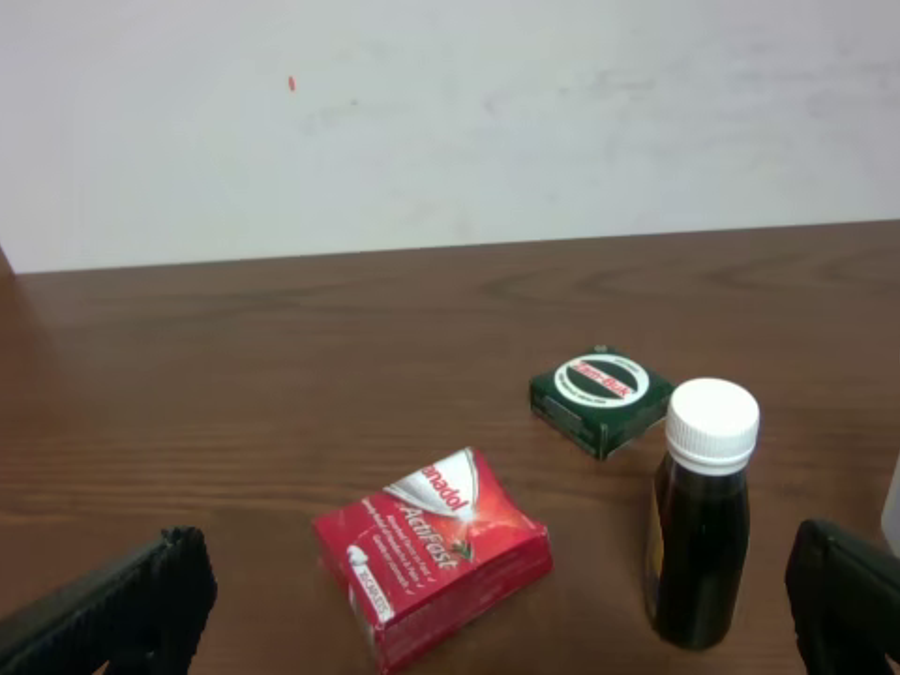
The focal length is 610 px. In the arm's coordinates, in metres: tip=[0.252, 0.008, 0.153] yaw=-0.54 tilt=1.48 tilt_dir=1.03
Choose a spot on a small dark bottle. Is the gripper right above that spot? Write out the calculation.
Small dark bottle: at (698, 531)
Going straight down, the gripper lands: below the image
Gap right in the image ≈ 0.072 m
Gap up in the image ≈ 0.086 m
Image right, in the arm's axes = (cos(yaw), sin(yaw)) = (cos(-0.54), sin(-0.54)) = (0.858, -0.514)
Image up, in the arm's axes = (-sin(yaw), cos(yaw)) = (0.514, 0.858)
Move = gap right * image right + gap up * image up = 0.072 * (0.858, -0.514) + 0.086 * (0.514, 0.858) = (0.106, 0.037) m
New position = tip + move = (0.252, 0.008) + (0.106, 0.037) = (0.358, 0.045) m
Distance to move = sqrt(0.106^2 + 0.037^2) = 0.112 m
Lined up (within 0.02 m)? 0.112 >= 0.02, so no
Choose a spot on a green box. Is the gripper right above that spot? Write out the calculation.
Green box: at (599, 396)
Going straight down, the gripper lands: below the image
Gap right in the image ≈ 0.060 m
Gap up in the image ≈ 0.223 m
Image right, in the arm's axes = (cos(yaw), sin(yaw)) = (cos(-0.54), sin(-0.54)) = (0.858, -0.514)
Image up, in the arm's axes = (-sin(yaw), cos(yaw)) = (0.514, 0.858)
Move = gap right * image right + gap up * image up = 0.060 * (0.858, -0.514) + 0.223 * (0.514, 0.858) = (0.166, 0.160) m
New position = tip + move = (0.252, 0.008) + (0.166, 0.160) = (0.418, 0.168) m
Distance to move = sqrt(0.166^2 + 0.160^2) = 0.231 m
Lined up (within 0.02 m)? 0.231 >= 0.02, so no
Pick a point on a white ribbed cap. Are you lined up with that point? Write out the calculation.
White ribbed cap: at (711, 409)
Going straight down, the gripper lands: below the image
Gap right in the image ≈ 0.075 m
Gap up in the image ≈ 0.100 m
Image right, in the arm's axes = (cos(yaw), sin(yaw)) = (cos(-0.54), sin(-0.54)) = (0.858, -0.514)
Image up, in the arm's axes = (-sin(yaw), cos(yaw)) = (0.514, 0.858)
Move = gap right * image right + gap up * image up = 0.075 * (0.858, -0.514) + 0.100 * (0.514, 0.858) = (0.116, 0.047) m
New position = tip + move = (0.252, 0.008) + (0.116, 0.047) = (0.368, 0.055) m
Distance to move = sqrt(0.116^2 + 0.047^2) = 0.125 m
Lined up (within 0.02 m)? 0.125 >= 0.02, so no
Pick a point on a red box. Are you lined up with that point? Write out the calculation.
Red box: at (432, 546)
Going straight down, the gripper lands: below the image
Gap right in the image ≈ -0.030 m
Gap up in the image ≈ 0.114 m
Image right, in the arm's axes = (cos(yaw), sin(yaw)) = (cos(-0.54), sin(-0.54)) = (0.858, -0.514)
Image up, in the arm's axes = (-sin(yaw), cos(yaw)) = (0.514, 0.858)
Move = gap right * image right + gap up * image up = -0.030 * (0.858, -0.514) + 0.114 * (0.514, 0.858) = (0.033, 0.113) m
New position = tip + move = (0.252, 0.008) + (0.033, 0.113) = (0.285, 0.121) m
Distance to move = sqrt(0.033^2 + 0.113^2) = 0.118 m
Lined up (within 0.02 m)? 0.118 >= 0.02, so no
